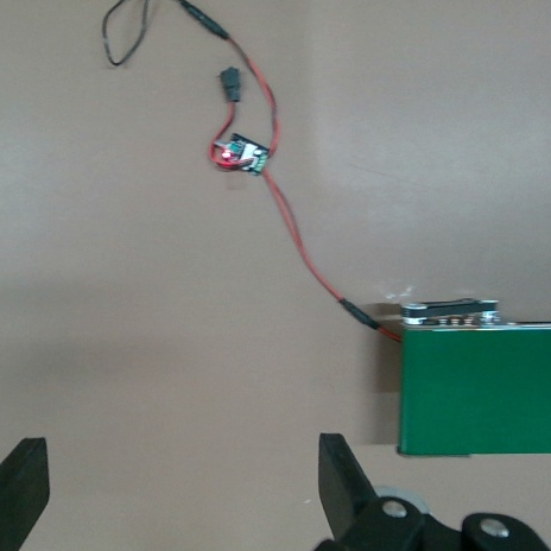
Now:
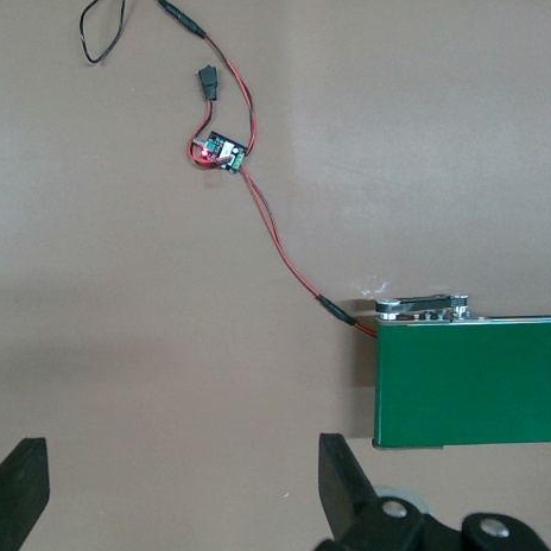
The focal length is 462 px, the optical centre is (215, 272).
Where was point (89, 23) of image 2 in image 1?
[112, 25]
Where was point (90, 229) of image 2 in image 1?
[112, 232]
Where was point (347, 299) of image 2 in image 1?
[371, 303]
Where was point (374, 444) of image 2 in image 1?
[398, 451]
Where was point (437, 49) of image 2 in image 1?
[466, 47]
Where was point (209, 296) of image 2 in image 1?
[230, 299]
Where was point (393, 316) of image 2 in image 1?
[419, 321]
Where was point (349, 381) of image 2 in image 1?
[373, 387]
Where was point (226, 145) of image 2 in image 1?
[248, 147]
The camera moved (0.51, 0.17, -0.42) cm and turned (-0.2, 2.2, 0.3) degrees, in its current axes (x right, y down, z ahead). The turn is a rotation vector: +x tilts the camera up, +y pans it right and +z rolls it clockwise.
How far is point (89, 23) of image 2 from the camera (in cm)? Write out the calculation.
Match in image 1: (112, 25)
Lens distortion: small
Corrected for the turn = (112, 25) rotated by (0.2, -2.2, -0.3) degrees = (92, 21)
Parallax in x = 92 - 89 = 3 px, too small to triangulate
Depth ≈ 54.4 cm
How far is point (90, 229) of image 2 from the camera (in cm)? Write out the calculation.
Match in image 1: (112, 232)
Lens distortion: small
Corrected for the turn = (112, 232) rotated by (0.2, -2.2, -0.3) degrees = (93, 231)
Parallax in x = 93 - 90 = 3 px, too small to triangulate
Depth ≈ 57.5 cm
